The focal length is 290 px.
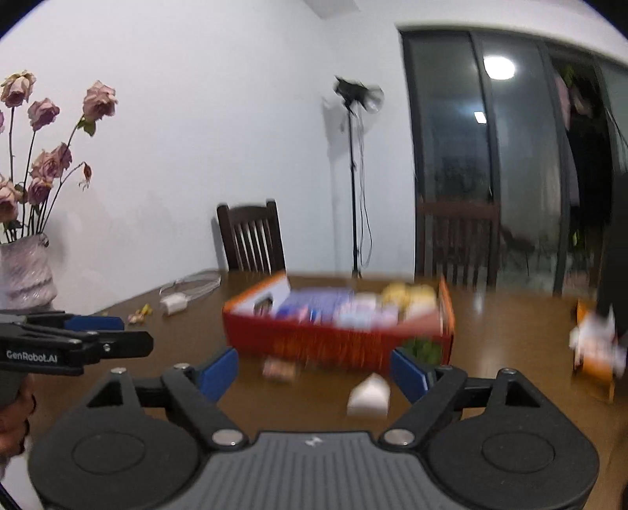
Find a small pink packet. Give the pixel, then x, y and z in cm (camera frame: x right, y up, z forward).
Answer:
(279,371), at (-4.6, -11.2, 36.1)

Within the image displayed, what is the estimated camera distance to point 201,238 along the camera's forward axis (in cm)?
100.2

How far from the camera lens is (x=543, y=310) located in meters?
0.490

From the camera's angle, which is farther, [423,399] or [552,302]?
[552,302]

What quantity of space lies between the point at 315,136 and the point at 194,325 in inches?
63.88

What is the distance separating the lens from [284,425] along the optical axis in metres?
0.282

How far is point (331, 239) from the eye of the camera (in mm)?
2120

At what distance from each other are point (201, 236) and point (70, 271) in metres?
0.512

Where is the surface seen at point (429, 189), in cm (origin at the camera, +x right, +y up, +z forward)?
(82.1, 67.5, 189.8)

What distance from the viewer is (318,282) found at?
0.605 m

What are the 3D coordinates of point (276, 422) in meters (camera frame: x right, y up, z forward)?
(-0.041, -0.149, 0.287)

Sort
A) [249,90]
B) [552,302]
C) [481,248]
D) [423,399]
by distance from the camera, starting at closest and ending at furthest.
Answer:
[423,399] → [552,302] → [249,90] → [481,248]

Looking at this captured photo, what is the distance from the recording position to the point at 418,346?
0.328 metres

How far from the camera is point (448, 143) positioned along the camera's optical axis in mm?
1743

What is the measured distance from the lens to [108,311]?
0.634m

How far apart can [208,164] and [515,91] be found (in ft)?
6.860

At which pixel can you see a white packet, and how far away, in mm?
[369,398], 291 mm

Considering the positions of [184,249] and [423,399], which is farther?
[184,249]

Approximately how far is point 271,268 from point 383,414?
1.103 m
